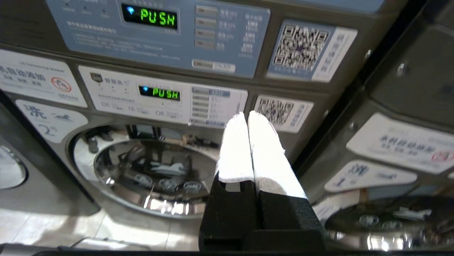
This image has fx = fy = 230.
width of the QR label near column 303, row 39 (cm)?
6.3 cm
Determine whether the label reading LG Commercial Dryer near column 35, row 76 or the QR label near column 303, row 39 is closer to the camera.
the QR label
